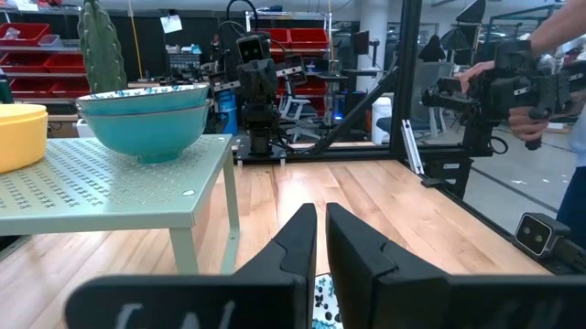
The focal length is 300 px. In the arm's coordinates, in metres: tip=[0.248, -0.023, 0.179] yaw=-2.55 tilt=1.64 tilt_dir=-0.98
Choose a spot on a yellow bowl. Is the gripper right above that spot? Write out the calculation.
Yellow bowl: at (23, 117)
Going straight down, the gripper lands: below the image
Error right in the image ≈ -0.261 m
Error up in the image ≈ 0.171 m
Image right, in the arm's axes = (cos(yaw), sin(yaw)) = (cos(-2.55), sin(-2.55)) = (-0.830, -0.558)
Image up, in the arm's axes = (-sin(yaw), cos(yaw)) = (0.558, -0.830)
Move = error right · image right + error up · image up = -0.261 · (-0.830, -0.558) + 0.171 · (0.558, -0.830) = (0.312, 0.004) m
Target = tip + move = (0.248, -0.023) + (0.312, 0.004) = (0.560, -0.019) m
Distance to move = √(0.312² + 0.004²) = 0.312 m
Lined up (within 0.02 m)? 0.312 ≥ 0.02, so no
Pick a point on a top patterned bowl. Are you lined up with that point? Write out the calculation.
Top patterned bowl: at (141, 100)
Going straight down, the gripper lands: below the image
Error right in the image ≈ -0.136 m
Error up in the image ≈ 0.145 m
Image right, in the arm's axes = (cos(yaw), sin(yaw)) = (cos(-2.55), sin(-2.55)) = (-0.830, -0.558)
Image up, in the arm's axes = (-sin(yaw), cos(yaw)) = (0.558, -0.830)
Move = error right · image right + error up · image up = -0.136 · (-0.830, -0.558) + 0.145 · (0.558, -0.830) = (0.194, -0.044) m
Target = tip + move = (0.248, -0.023) + (0.194, -0.044) = (0.442, -0.067) m
Distance to move = √(0.194² + (-0.044)²) = 0.199 m
Lined up (within 0.02 m)? 0.199 ≥ 0.02, so no
